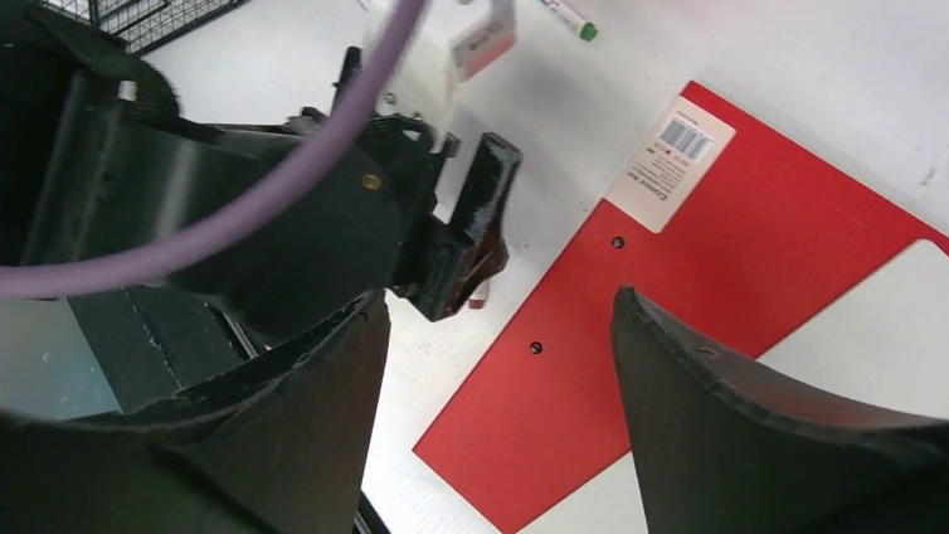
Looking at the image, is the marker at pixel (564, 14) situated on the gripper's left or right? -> Right.
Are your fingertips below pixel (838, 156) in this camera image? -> Yes.
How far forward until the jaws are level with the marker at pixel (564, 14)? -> 28.6 cm.
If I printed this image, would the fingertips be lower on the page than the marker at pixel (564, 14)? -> Yes.
